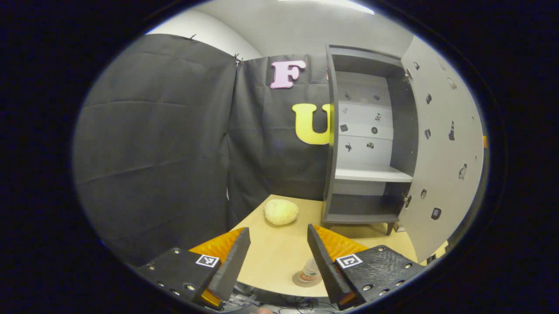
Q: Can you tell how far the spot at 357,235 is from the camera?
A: 53.3 centimetres
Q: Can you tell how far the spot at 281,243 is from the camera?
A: 54.1 centimetres
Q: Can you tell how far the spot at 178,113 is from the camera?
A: 68.1 centimetres
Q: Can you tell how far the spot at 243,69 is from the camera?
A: 105.1 centimetres
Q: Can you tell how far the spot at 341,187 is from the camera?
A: 75.7 centimetres
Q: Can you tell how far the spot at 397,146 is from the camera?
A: 55.9 centimetres
